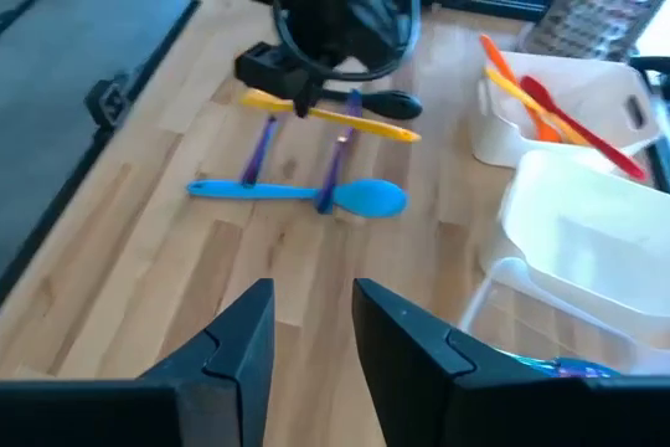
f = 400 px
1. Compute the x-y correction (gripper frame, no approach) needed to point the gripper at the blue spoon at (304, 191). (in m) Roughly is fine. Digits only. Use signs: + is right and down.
0.02, 0.08
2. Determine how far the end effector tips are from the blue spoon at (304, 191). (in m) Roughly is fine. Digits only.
0.40
